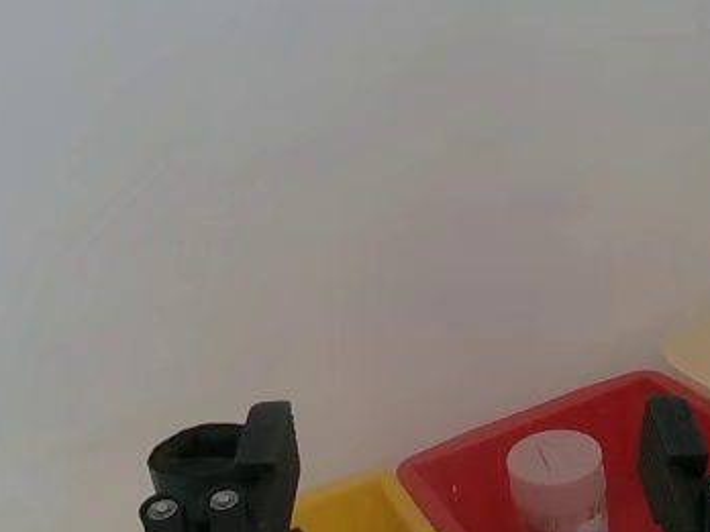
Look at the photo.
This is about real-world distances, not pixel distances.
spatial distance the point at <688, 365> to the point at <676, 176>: 13.4 centimeters
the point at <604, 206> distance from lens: 54.8 centimeters
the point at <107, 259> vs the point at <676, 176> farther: The point at <676, 176>
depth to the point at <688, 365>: 54.4 centimeters
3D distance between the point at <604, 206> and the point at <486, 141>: 10.5 centimeters
